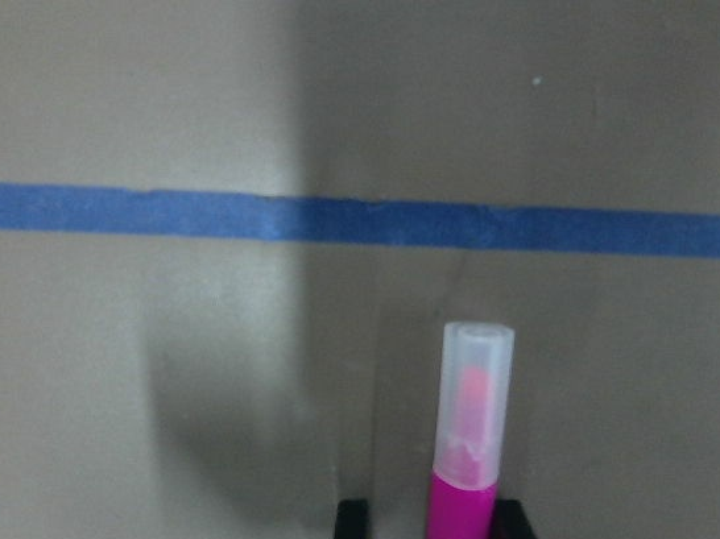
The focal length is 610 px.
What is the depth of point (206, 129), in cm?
13.1
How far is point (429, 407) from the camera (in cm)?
14.8
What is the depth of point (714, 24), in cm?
13.1
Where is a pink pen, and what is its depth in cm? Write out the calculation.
Location: (478, 348)
Edge pixels: (433, 475), (496, 481)
Span in pixels = sqrt((496 - 433)**2 + (481 - 475)**2) = 63 px
Actual span ~ 1.5 cm
Distance from the camera = focal length * actual span / span in pixels = 610 * 1.5 / 63 = 14.5 cm
